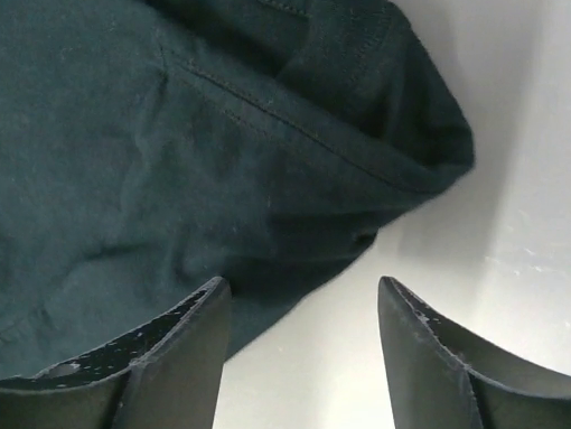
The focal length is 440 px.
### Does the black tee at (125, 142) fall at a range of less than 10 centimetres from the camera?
no

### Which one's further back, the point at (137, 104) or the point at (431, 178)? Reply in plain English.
The point at (137, 104) lies farther out.

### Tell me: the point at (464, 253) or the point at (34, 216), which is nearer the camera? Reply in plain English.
It looks like the point at (464, 253) is nearer.

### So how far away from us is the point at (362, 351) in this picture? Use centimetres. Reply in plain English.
Its depth is about 18.4 centimetres.

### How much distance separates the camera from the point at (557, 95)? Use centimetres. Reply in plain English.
Close to 12.1 centimetres.

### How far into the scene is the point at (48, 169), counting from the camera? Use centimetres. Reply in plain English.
It's roughly 18.9 centimetres from the lens.

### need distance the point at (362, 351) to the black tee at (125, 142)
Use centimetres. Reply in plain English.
My estimate is 12.6 centimetres.

